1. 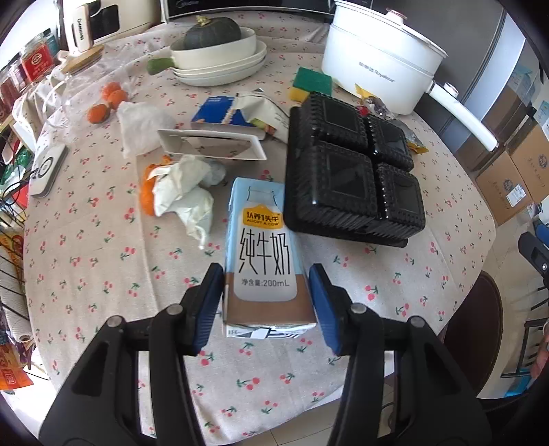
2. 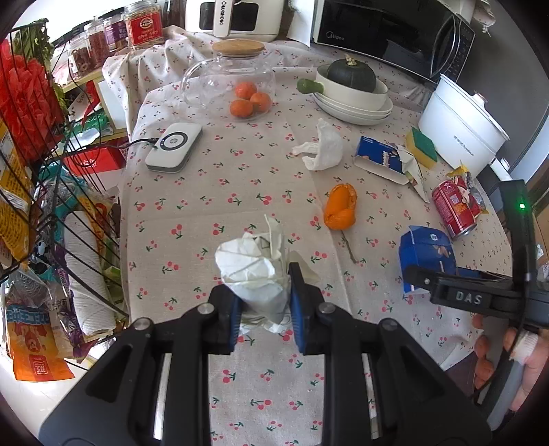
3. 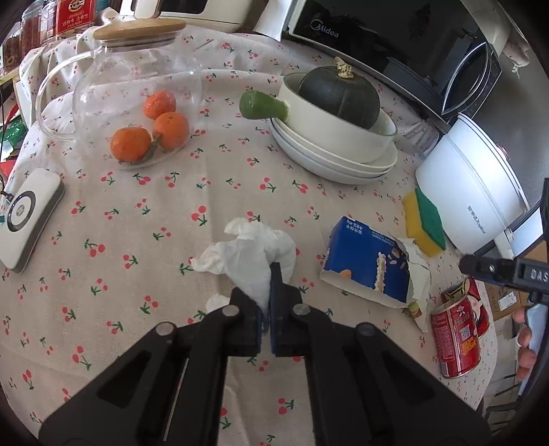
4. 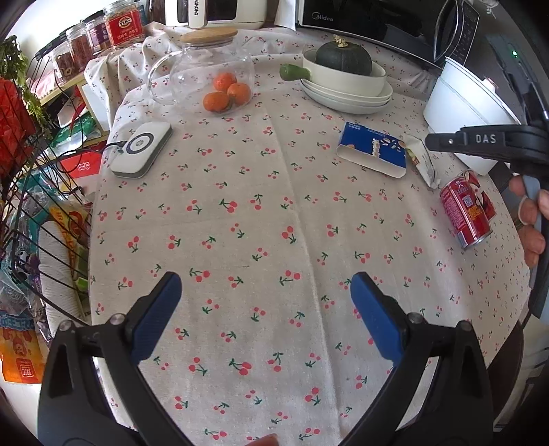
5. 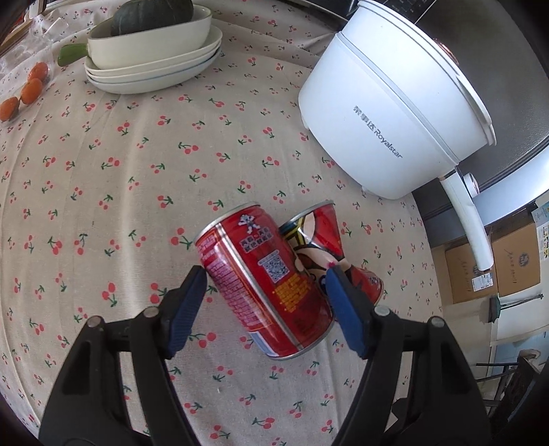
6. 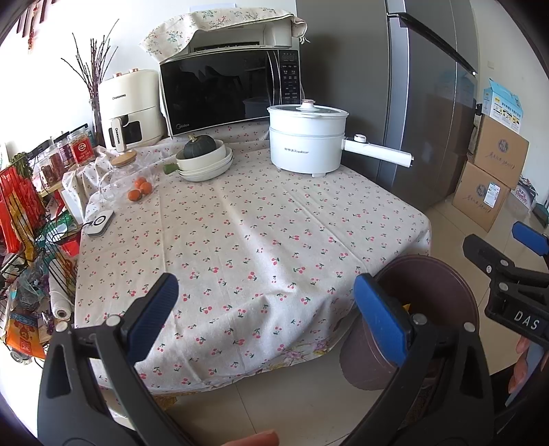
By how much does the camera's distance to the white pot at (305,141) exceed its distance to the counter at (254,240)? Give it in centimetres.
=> 13.1
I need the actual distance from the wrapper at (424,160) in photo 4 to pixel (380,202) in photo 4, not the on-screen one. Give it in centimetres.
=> 10.7
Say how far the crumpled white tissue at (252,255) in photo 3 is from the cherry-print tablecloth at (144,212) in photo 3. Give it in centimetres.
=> 9.4
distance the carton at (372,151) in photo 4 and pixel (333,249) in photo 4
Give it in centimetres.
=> 13.5
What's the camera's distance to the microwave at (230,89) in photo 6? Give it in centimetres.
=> 56.4
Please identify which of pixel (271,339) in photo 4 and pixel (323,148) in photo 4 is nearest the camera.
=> pixel (271,339) in photo 4
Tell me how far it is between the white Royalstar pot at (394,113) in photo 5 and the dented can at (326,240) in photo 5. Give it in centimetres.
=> 12.7
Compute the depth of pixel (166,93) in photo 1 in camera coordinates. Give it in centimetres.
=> 27.9
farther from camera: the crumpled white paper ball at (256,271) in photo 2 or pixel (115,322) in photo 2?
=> pixel (115,322) in photo 2
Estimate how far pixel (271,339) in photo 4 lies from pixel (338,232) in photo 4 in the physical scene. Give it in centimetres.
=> 11.8
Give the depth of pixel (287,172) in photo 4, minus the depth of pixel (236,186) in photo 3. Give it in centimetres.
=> 4.6
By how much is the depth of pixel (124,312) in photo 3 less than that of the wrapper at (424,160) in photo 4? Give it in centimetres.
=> 12.4
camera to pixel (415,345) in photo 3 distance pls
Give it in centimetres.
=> 13.7
